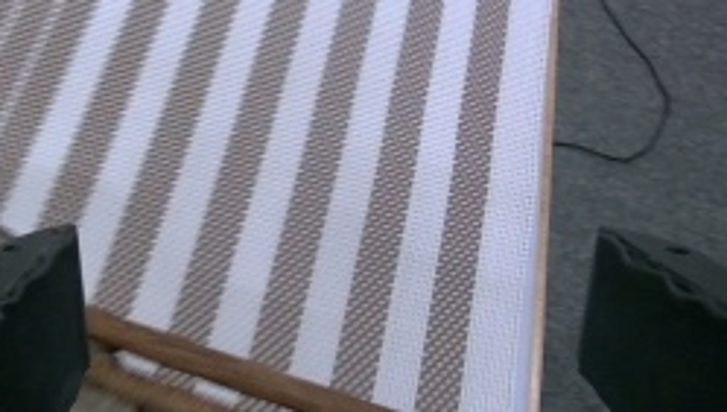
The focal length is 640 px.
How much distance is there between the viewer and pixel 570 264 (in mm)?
923

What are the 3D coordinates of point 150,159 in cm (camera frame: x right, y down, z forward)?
(-6.4, -1.4, 18.4)

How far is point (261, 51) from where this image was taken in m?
0.21

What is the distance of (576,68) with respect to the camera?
1069 millimetres

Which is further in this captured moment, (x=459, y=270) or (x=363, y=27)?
(x=363, y=27)

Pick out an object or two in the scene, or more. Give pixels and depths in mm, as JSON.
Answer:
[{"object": "chopsticks", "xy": [246, 378], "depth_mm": 124}, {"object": "striped placemat", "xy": [345, 94], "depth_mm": 205}]

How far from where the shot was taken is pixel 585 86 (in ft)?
3.47

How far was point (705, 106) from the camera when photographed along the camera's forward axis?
1.08m

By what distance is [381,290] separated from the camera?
180 mm

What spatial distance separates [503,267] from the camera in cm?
19.0

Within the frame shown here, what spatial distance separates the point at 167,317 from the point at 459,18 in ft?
0.46

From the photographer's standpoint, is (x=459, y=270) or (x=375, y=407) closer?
(x=375, y=407)

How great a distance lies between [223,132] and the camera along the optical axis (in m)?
0.19

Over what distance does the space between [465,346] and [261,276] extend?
2.33 inches

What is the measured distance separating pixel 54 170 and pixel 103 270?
35 mm

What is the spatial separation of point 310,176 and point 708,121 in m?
1.04

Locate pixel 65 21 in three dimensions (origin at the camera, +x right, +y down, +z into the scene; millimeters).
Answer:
(-98, -61, 199)

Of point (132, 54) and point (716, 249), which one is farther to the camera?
point (716, 249)
